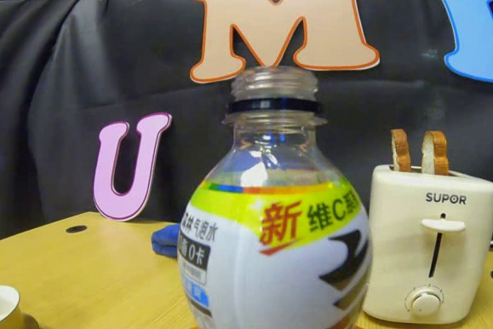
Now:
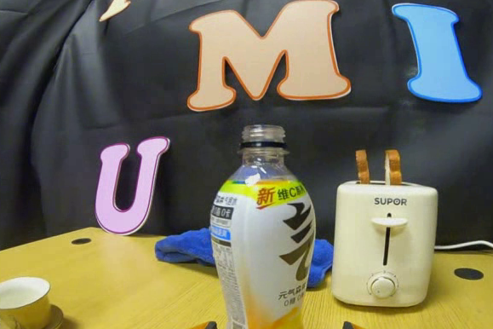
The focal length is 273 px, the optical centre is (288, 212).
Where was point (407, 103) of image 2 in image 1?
[443, 80]
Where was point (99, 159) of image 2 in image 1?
[97, 140]
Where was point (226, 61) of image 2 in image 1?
[234, 29]
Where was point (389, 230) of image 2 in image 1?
[441, 235]
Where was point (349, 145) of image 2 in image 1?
[378, 123]
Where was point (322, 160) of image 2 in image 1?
[346, 139]
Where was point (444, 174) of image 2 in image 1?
[483, 162]
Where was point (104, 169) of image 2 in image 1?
[102, 149]
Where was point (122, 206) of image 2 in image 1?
[120, 189]
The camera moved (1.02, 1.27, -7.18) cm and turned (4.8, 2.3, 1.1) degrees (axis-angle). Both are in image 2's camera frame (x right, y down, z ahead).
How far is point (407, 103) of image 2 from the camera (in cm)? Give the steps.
Match in image 1: (443, 80)
Lens distortion: too large to triangulate
Estimated depth ≈ 45.1 cm
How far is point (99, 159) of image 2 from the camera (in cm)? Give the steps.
Match in image 1: (97, 140)
Lens distortion: too large to triangulate
Estimated depth ≈ 69.2 cm
